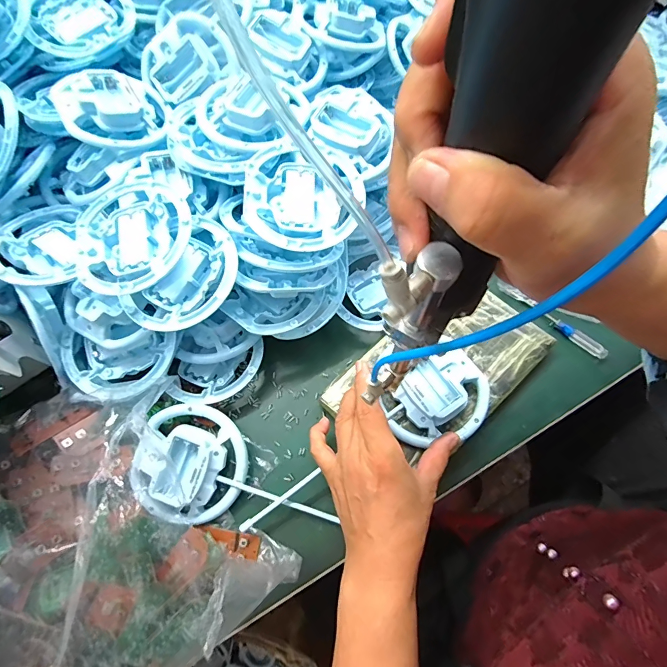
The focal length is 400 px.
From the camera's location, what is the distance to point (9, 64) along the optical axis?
386mm

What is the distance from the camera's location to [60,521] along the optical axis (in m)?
0.32

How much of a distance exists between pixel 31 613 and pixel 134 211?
32.5 centimetres

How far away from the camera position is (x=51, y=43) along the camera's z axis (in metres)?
0.38

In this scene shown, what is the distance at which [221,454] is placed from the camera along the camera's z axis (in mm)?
353

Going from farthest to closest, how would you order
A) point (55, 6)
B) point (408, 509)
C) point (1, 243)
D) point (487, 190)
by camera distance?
point (55, 6) > point (1, 243) > point (408, 509) > point (487, 190)

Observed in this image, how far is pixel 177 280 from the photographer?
34.0cm

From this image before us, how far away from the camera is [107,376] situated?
1.209 feet

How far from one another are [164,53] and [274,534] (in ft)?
1.53

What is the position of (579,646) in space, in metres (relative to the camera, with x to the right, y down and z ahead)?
(0.119, 0.151, 0.192)

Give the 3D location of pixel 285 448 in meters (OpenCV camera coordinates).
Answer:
(-0.046, 0.110, 0.381)

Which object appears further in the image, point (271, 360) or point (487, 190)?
point (271, 360)

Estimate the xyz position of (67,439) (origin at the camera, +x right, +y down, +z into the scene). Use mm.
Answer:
(-234, 93, 350)

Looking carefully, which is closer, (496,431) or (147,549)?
(147,549)

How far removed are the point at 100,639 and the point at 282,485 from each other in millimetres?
177

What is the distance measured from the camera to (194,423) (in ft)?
1.24

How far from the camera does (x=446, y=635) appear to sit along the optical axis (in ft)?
1.20

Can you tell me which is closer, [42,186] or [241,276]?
[241,276]

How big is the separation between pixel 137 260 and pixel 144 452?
168 millimetres

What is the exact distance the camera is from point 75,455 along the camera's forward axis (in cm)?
34.7

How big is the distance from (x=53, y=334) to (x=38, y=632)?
232 millimetres

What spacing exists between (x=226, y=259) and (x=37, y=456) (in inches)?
9.52

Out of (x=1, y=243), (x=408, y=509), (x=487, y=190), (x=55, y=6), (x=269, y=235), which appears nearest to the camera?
(x=487, y=190)
